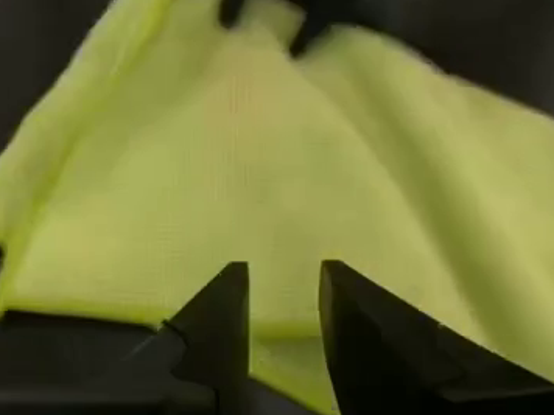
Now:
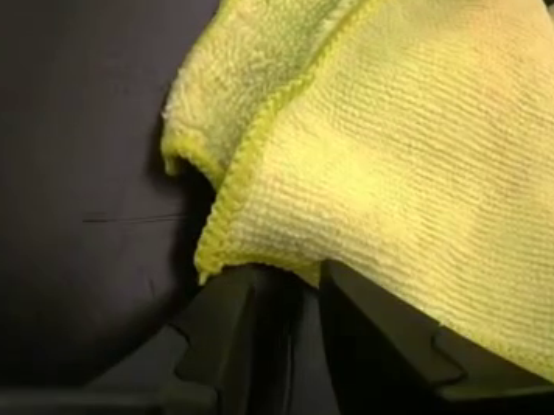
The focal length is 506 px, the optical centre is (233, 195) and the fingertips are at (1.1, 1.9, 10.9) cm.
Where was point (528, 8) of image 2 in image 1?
[277, 67]
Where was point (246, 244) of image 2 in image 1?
[24, 293]
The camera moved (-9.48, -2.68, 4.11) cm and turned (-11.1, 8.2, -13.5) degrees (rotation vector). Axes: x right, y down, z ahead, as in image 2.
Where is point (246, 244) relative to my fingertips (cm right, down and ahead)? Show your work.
Same point in image 1: (24, 293)
Lens distortion: small
Without the rotation = (24, 293) rotated by (11.1, -8.2, 13.5) degrees = (-71, 135)
Parallax in x = -71 - 246 = -317 px
Pixels from centre = -71 - 233 = -304 px
Depth = (focal length × move right - pixels from centre × move ahead) / parallax = (506 × (-9.48) - (-304) × 4.11) / (-317) = (-4796.88 - (-1249.44)) / (-317) = -3547.44 / (-317) = 11.2 cm
Right of the camera = (x - centre x) × depth / focal length = (246 - 233) × 11.2 / 506 = 0.3 cm
Down from the camera = (y - centre y) × depth / focal length = (244 - 195) × 11.2 / 506 = 1.1 cm
From the fingertips = (right, down, depth) - fingertips = (0.3, 1.1, 11.2) - (1.1, 1.9, 10.9) = (-0.8, -0.8, 0.3) cm
Is that point where the fingertips would close? maybe
